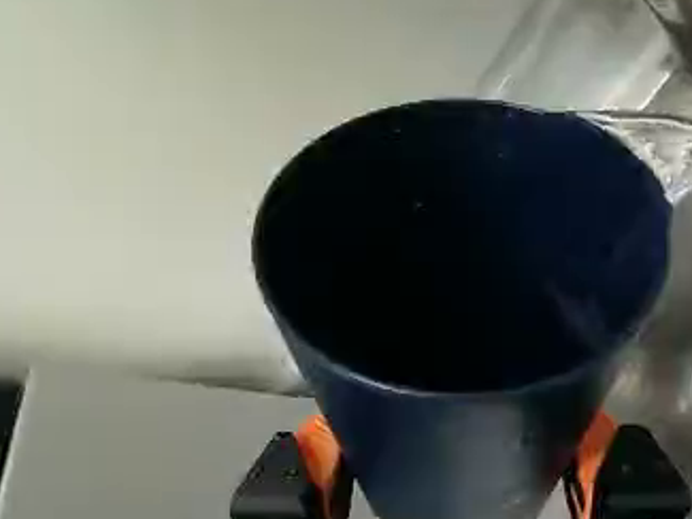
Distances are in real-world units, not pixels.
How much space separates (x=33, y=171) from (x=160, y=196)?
0.083 meters

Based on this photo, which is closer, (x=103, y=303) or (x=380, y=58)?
(x=380, y=58)

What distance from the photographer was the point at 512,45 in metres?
0.408

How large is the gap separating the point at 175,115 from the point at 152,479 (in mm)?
277

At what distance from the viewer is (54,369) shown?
0.459 metres

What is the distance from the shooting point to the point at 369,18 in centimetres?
39.5

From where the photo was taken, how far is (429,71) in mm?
423

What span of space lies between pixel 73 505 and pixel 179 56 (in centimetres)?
31.8

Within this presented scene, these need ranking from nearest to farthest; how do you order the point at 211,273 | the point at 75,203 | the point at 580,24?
1. the point at 580,24
2. the point at 75,203
3. the point at 211,273

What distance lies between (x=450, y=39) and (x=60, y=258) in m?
0.367

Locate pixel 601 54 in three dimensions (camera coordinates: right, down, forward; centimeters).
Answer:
(20.5, -16.7, 39.8)

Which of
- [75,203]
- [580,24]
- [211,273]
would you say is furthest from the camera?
[211,273]

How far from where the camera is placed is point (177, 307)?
0.538 m

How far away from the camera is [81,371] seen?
0.467 meters

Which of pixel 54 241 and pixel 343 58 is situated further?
pixel 54 241

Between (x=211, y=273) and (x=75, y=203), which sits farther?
(x=211, y=273)

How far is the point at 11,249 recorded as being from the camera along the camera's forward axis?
472 millimetres

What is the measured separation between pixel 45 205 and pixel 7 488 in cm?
20.8

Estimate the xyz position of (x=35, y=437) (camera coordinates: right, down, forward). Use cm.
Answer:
(-22.0, 13.1, 40.7)

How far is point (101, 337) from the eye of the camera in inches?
21.50

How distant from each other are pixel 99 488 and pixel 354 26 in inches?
15.07

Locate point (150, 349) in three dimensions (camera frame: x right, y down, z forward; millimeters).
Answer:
(-194, 96, 565)

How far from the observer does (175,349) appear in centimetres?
57.1
